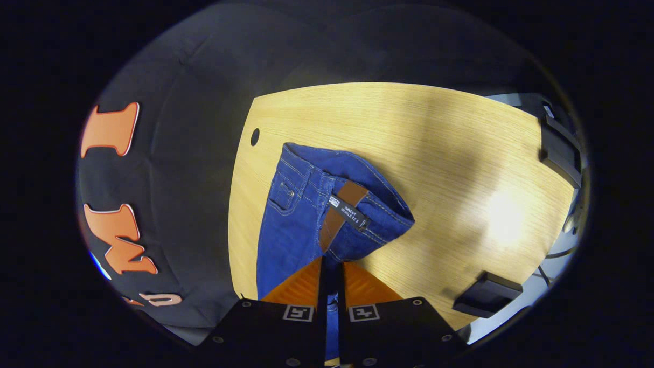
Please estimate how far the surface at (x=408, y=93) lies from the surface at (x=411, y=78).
Approx. 600 millimeters.
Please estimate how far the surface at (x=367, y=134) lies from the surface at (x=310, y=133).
Approx. 107 millimeters.
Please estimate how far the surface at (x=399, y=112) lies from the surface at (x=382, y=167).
Approx. 75 millimeters.
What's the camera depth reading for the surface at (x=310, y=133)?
Approx. 266 millimeters.
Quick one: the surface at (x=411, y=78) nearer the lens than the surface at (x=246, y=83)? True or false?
False.
